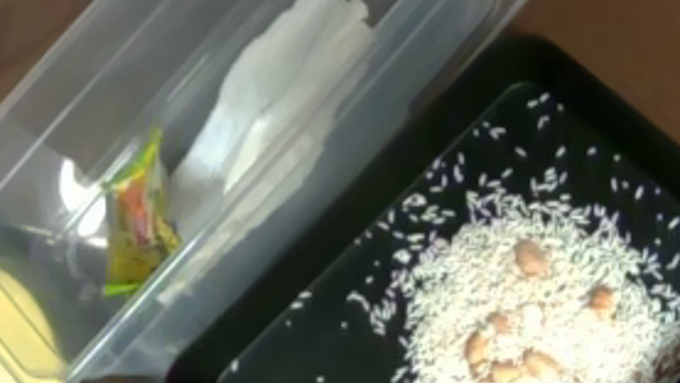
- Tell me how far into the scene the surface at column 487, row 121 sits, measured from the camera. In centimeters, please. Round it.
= 43
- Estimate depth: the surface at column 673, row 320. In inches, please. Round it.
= 15
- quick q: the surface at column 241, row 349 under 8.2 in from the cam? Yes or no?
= No.
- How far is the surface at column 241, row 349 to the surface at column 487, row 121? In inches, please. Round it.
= 7
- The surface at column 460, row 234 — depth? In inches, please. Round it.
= 17
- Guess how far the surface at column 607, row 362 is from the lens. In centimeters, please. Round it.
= 38
